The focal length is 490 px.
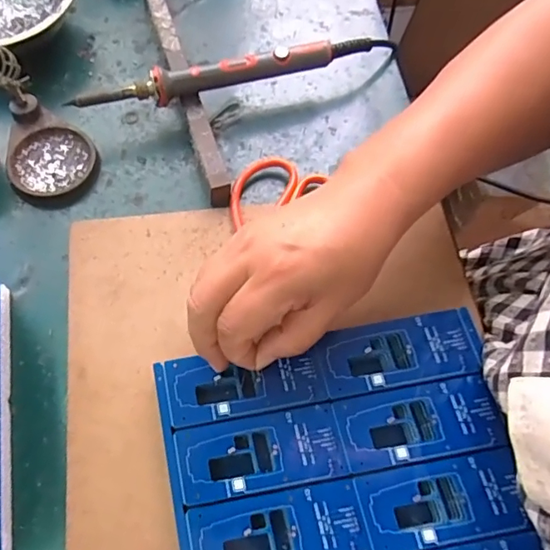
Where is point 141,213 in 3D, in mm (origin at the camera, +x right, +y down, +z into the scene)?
(-98, -43, 343)

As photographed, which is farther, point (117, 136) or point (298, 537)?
point (117, 136)

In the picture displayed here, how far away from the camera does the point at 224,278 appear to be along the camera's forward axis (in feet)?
0.799

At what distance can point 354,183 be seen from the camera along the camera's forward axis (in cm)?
26.9

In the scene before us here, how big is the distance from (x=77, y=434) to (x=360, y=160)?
225mm

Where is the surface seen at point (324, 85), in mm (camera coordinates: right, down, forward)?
(35, -152, 418)

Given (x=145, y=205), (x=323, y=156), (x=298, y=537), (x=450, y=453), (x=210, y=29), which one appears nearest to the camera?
(x=298, y=537)

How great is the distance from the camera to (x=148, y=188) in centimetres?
35.4

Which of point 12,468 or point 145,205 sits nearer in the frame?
point 12,468

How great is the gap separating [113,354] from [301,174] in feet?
0.618

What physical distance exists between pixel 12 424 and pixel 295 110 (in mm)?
314

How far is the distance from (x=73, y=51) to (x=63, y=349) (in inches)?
10.43

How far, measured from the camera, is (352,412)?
28.0 centimetres

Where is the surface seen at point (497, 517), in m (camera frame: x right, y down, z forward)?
(0.111, 0.125, 0.264)

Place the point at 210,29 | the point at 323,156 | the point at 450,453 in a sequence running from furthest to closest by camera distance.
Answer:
the point at 210,29
the point at 323,156
the point at 450,453

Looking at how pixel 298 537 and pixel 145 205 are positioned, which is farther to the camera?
pixel 145 205

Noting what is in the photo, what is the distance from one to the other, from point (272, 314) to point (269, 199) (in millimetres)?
144

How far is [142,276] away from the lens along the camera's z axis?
0.322 m

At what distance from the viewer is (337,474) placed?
26.3cm

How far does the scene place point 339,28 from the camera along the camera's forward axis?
44.5cm

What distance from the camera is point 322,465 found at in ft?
0.866

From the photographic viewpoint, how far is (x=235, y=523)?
0.246 meters

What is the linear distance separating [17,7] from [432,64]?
2.195ft
